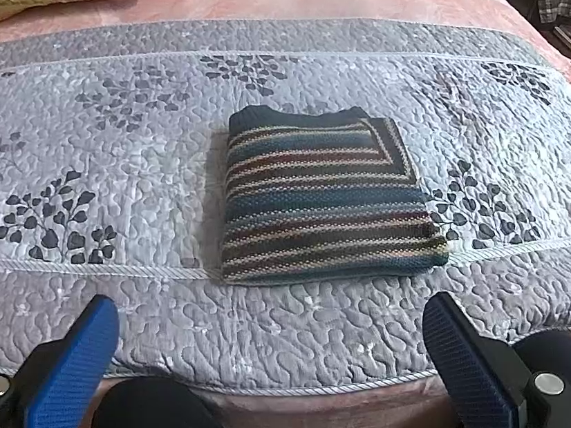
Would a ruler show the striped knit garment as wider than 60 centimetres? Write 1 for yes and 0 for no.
0
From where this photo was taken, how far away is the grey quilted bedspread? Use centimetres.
Approx. 57.3 centimetres.
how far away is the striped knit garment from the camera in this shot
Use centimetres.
Approx. 51.5 centimetres.
